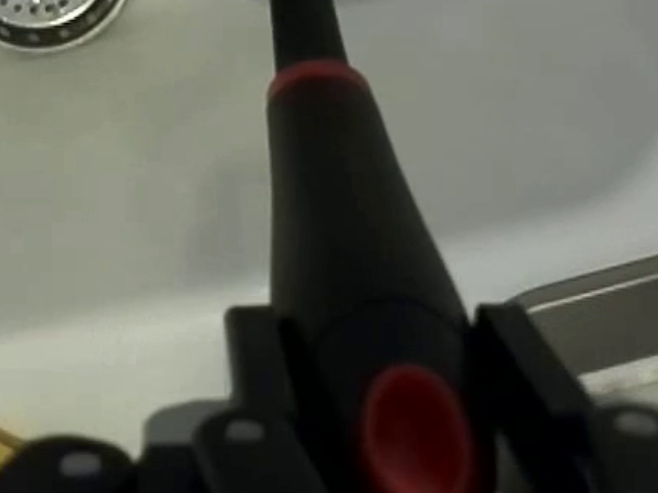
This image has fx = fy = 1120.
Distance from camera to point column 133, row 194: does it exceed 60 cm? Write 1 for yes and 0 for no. 0
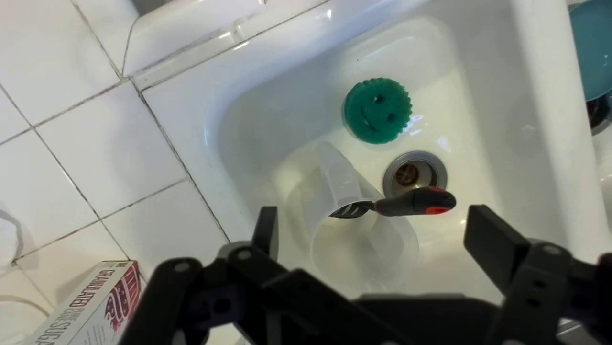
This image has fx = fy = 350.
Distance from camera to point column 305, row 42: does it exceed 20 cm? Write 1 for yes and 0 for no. 1
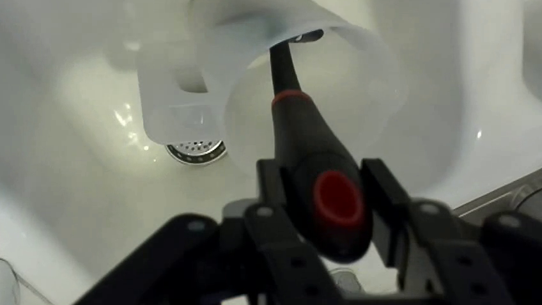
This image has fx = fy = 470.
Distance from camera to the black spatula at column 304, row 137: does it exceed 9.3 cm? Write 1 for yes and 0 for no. 1
